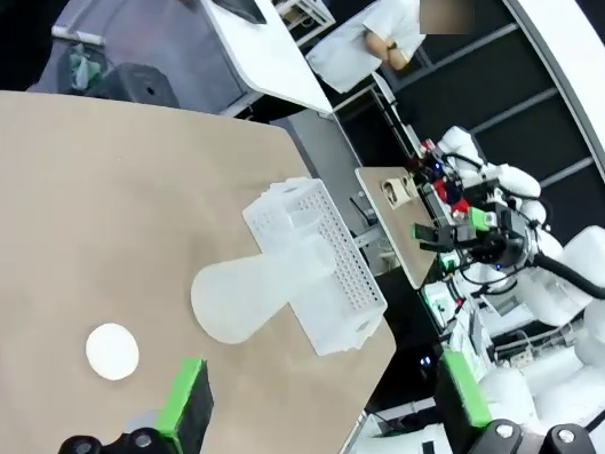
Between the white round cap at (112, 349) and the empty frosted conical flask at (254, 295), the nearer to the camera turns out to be the white round cap.
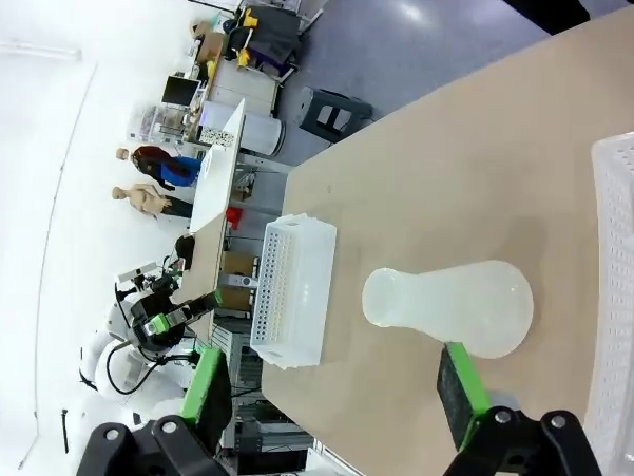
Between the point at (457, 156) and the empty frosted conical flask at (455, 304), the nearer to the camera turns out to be the empty frosted conical flask at (455, 304).
